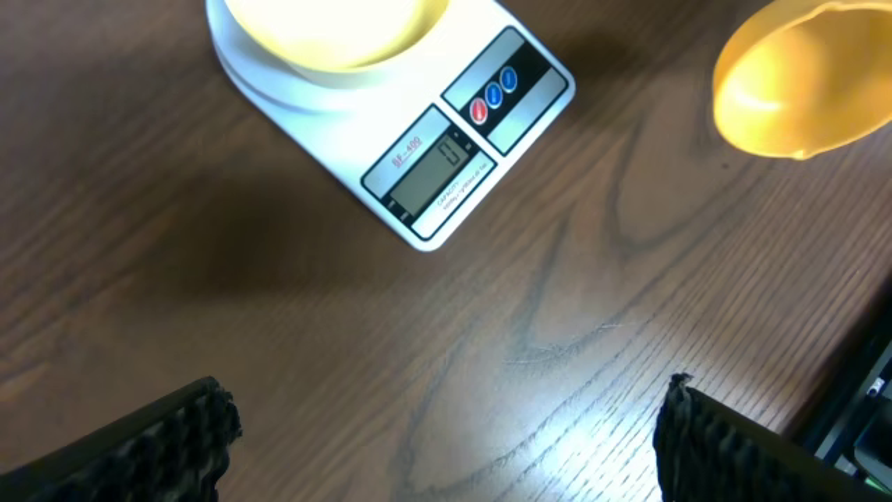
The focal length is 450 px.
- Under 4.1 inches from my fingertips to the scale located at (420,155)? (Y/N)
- N.
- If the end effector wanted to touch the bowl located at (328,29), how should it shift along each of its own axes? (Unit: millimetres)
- The TCP reaches the bowl located at (328,29) after a tool-frame translation of 71 millimetres left, 72 millimetres up and 223 millimetres forward.
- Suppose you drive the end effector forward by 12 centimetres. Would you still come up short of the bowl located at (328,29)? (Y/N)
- Y.
